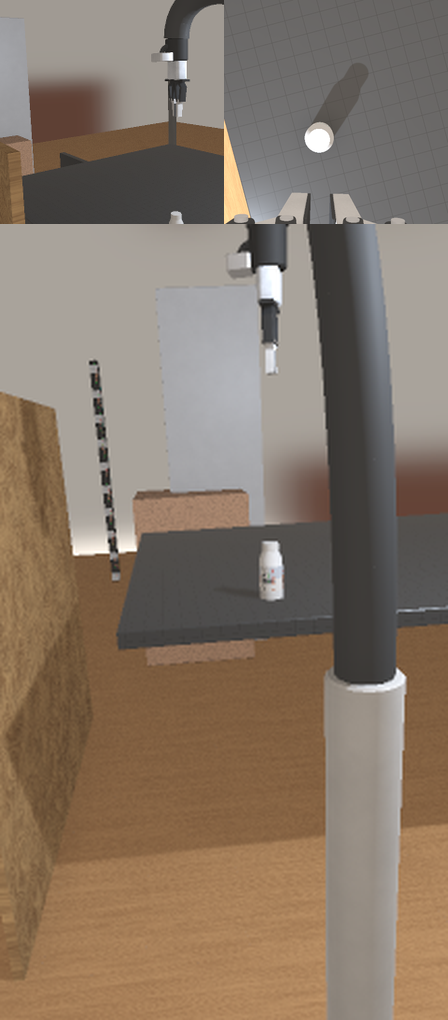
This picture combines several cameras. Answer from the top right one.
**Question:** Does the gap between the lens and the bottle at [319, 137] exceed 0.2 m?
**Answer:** yes

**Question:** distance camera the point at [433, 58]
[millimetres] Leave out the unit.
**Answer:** 546

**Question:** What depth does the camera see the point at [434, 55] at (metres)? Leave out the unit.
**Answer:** 0.546

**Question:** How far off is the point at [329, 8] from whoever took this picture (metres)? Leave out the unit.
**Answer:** 0.540

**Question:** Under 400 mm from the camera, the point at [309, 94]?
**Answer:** no

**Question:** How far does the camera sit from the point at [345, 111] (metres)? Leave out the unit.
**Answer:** 0.540

